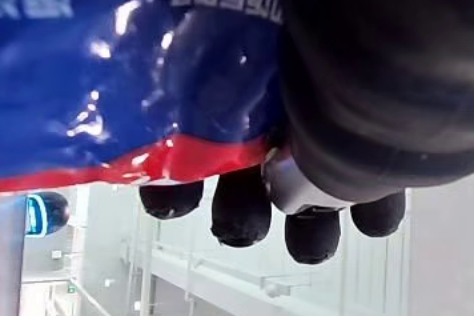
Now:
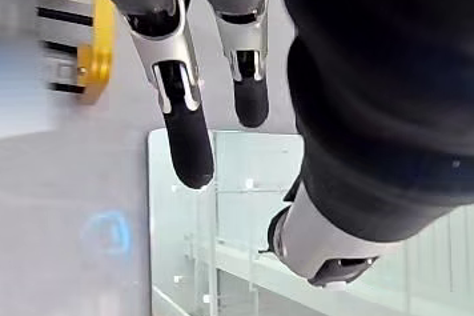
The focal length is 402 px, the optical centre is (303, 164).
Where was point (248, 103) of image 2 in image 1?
moved
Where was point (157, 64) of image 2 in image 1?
moved
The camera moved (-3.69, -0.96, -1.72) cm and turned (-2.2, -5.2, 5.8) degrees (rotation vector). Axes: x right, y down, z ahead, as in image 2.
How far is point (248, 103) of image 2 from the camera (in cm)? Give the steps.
Match in image 1: it moved, so can't triangulate
Estimated depth: about 19.5 cm
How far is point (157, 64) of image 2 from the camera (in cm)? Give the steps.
Match in image 1: it moved, so can't triangulate
Estimated depth: about 14.5 cm
